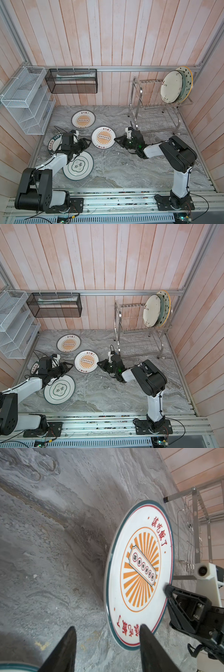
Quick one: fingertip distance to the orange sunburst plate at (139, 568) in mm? 103
